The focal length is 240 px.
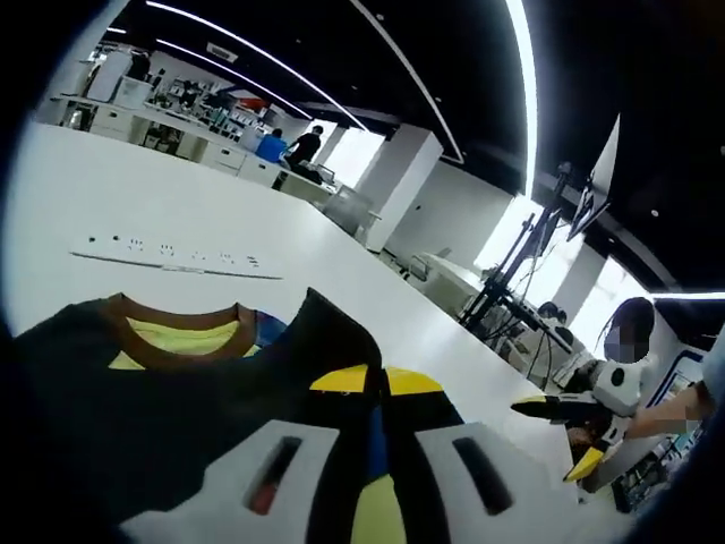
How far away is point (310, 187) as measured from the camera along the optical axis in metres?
2.62

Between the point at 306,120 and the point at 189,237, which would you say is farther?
the point at 306,120

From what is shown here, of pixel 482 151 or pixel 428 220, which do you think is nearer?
pixel 482 151

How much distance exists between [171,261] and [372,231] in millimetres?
4160

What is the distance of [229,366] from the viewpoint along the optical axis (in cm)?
14.3

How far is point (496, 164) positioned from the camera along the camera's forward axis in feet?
12.89

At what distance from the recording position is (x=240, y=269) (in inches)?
10.71

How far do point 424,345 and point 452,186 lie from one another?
513.5 centimetres

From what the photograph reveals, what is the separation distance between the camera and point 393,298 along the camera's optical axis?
50.2 cm

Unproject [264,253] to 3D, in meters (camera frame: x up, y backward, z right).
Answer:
(0.020, -0.351, -0.173)

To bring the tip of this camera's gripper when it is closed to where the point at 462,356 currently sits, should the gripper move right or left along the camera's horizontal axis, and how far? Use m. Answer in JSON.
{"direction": "right", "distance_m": 0.174}

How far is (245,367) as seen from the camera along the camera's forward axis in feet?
0.49

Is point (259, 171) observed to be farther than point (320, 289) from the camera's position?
Yes

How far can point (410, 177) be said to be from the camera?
4.20 meters

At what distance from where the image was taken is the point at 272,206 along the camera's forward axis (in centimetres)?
62.0

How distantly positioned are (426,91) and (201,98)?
15.839ft

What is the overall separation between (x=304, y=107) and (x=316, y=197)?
4.84 metres

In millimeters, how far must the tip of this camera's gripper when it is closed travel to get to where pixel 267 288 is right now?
201

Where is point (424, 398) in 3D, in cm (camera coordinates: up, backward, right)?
(-5.2, -8.1, 2.0)

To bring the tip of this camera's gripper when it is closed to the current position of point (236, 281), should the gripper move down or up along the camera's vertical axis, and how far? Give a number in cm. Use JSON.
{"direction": "up", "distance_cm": 3.2}

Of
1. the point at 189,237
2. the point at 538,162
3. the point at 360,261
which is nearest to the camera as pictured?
the point at 189,237

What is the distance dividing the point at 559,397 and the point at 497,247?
4.70 meters

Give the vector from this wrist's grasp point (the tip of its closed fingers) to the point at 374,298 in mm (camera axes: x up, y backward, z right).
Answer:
(-11, -319, 4)

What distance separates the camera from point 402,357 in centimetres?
30.6

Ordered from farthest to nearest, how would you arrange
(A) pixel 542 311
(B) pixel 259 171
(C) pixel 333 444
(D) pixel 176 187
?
(B) pixel 259 171 > (A) pixel 542 311 > (D) pixel 176 187 > (C) pixel 333 444

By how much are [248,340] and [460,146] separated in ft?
16.30

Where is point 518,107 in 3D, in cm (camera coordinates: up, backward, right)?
(195.3, -205.2, 178.0)
